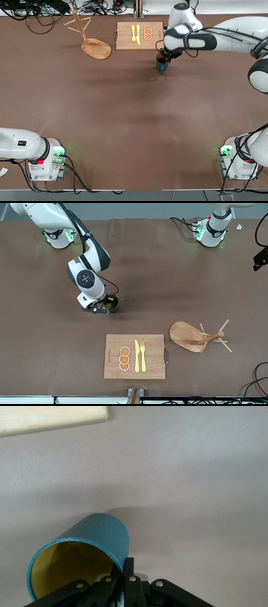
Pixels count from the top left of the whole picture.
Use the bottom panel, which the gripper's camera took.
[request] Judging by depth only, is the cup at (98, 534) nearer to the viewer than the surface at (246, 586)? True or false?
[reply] True
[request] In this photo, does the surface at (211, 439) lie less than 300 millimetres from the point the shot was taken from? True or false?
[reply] True
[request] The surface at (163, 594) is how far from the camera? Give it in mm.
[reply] 99 millimetres
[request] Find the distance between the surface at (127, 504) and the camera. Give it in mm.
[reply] 246 millimetres
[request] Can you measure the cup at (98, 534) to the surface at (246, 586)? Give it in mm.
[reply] 291 millimetres
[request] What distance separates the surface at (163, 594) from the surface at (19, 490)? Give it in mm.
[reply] 250 millimetres
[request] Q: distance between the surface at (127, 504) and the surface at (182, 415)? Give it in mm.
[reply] 145 millimetres
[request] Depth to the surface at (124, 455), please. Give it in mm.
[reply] 229 millimetres
